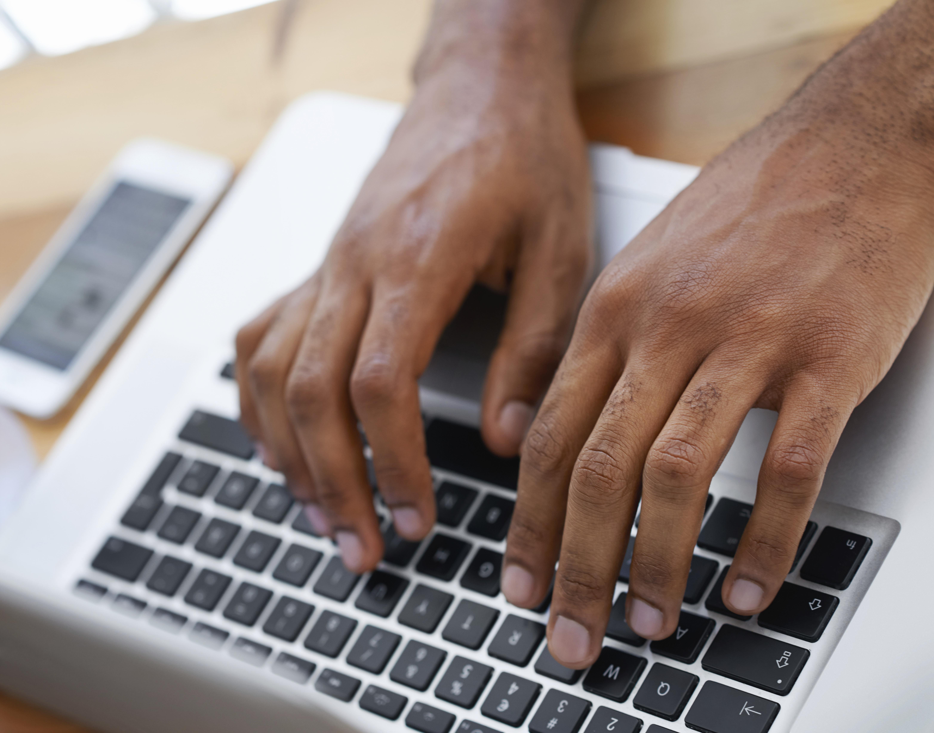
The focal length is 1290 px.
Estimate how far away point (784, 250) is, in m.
0.38
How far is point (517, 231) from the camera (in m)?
0.48
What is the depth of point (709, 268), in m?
0.39
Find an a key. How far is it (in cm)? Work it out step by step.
Pixel: (755, 659)
Endpoints: (708, 648), (800, 670)
Size in pixels = sqrt((800 - 708)^2 + (670 - 648)^2) = 95 px
True size ≈ 2.7 cm
Distance from the camera = focal length * true size / size in pixels = 1290 * 2.7 / 95 = 36.7 cm
